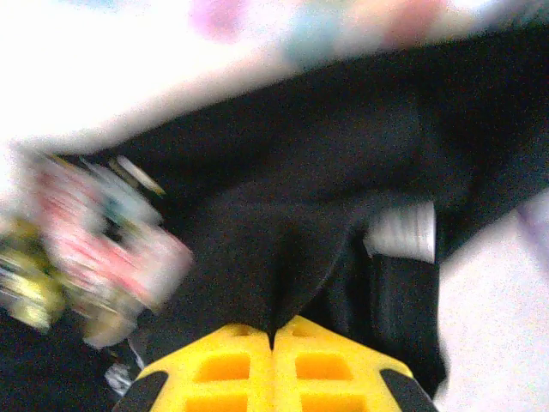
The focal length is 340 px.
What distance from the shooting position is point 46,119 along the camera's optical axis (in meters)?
0.329

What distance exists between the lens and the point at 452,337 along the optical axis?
39.6 cm

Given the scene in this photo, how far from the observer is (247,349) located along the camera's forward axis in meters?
0.071

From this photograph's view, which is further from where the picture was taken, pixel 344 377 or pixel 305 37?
pixel 305 37

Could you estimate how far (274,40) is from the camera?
0.567 metres

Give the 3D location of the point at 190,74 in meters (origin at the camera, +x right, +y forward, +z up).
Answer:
(-0.106, 0.448, 0.177)

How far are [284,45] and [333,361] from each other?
0.596 meters

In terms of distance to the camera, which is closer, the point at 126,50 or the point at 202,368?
the point at 202,368

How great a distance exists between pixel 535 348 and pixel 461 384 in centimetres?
16.5

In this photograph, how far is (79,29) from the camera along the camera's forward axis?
409mm

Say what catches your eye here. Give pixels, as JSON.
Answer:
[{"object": "black cloth", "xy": [343, 163]}, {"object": "white label", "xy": [401, 232]}]

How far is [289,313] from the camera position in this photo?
0.087 metres

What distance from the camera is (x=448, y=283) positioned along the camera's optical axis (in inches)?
17.39

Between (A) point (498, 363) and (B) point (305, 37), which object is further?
(B) point (305, 37)

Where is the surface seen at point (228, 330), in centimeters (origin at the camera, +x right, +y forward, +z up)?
(-1.0, 8.0, -2.9)

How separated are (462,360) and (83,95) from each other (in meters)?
0.518

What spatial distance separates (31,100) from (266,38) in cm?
36.8

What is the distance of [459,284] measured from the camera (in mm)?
449
